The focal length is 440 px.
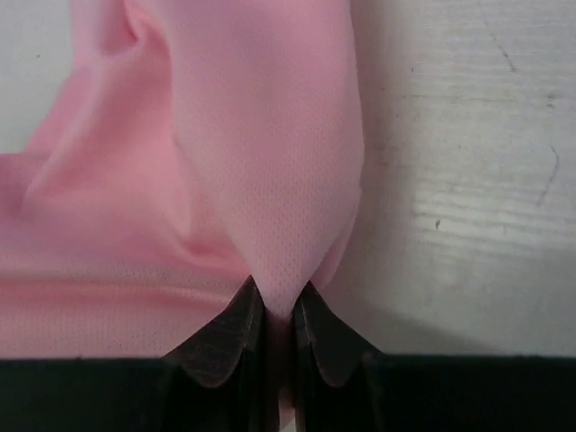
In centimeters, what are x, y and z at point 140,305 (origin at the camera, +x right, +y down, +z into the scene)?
(-5.7, 3.5, 17.0)

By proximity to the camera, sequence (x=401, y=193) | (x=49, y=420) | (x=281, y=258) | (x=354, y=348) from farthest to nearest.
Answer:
1. (x=401, y=193)
2. (x=281, y=258)
3. (x=354, y=348)
4. (x=49, y=420)

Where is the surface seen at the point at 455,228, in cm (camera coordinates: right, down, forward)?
(5.8, 0.4, 15.4)

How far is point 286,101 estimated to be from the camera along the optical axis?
0.16m

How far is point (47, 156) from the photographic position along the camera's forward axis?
22.7 cm

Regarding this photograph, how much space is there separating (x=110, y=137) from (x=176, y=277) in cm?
8.3

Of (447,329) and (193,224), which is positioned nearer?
(447,329)

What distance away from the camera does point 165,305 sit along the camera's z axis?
0.17 metres

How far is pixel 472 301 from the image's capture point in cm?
14.8

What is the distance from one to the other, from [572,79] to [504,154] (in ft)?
0.10

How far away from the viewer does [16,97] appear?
1.008ft

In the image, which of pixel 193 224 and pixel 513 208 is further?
pixel 193 224

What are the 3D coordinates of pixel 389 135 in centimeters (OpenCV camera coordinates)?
(3.8, -3.1, 17.0)

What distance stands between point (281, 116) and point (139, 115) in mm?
82

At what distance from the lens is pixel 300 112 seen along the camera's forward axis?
0.15 metres

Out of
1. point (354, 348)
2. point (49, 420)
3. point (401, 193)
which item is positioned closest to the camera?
point (49, 420)

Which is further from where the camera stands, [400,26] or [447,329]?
[400,26]

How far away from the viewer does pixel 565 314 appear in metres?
0.14

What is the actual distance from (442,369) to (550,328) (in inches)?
5.03

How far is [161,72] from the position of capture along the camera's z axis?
199 mm

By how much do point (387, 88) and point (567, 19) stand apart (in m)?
0.06

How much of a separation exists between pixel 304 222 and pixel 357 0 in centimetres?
10.4

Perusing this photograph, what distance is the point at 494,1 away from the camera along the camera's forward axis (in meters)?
0.16
